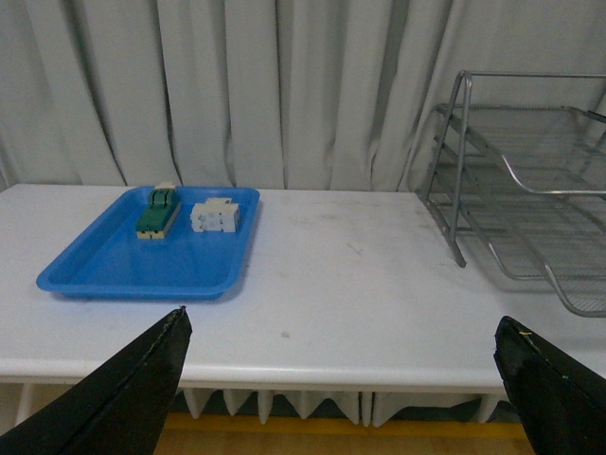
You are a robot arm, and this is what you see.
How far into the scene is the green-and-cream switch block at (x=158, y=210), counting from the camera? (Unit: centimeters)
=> 64.6
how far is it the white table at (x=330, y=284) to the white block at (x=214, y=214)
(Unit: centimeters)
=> 23.0
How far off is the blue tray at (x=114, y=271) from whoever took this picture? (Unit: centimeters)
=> 54.6
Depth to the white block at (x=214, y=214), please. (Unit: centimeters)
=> 62.0
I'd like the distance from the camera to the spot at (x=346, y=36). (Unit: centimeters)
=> 61.6
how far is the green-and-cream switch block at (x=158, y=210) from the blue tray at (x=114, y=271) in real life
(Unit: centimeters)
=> 14.0
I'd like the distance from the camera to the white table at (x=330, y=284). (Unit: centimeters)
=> 52.7
